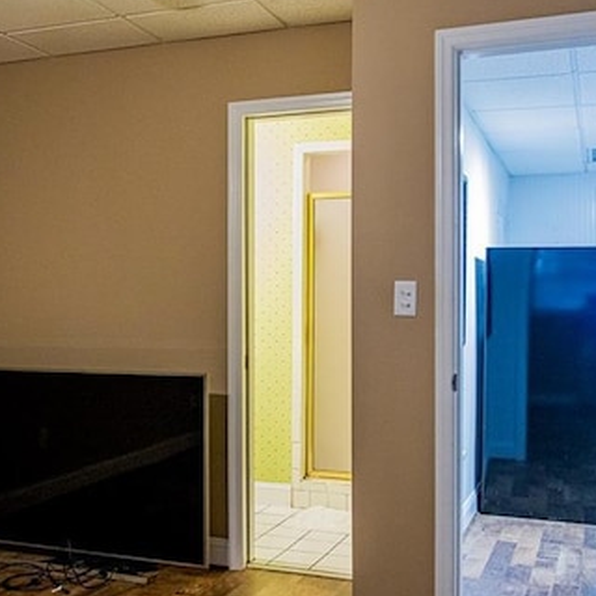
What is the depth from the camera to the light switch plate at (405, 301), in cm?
290.0
